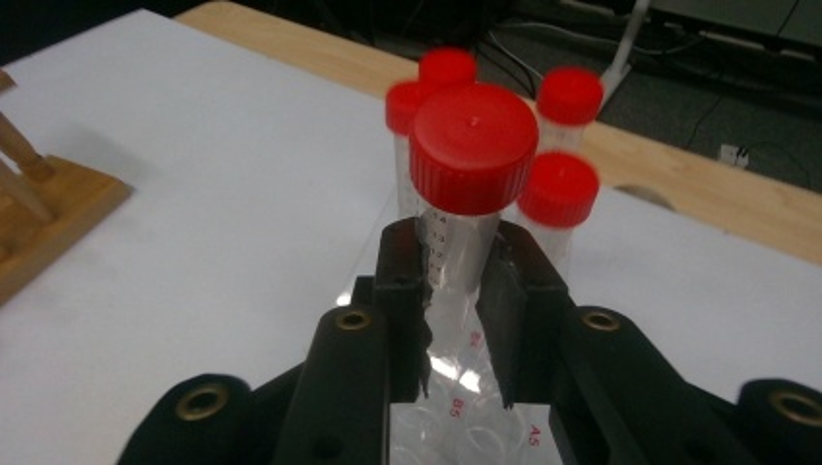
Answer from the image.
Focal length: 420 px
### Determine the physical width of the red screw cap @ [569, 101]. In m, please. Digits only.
0.020

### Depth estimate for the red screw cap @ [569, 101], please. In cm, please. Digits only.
13.8

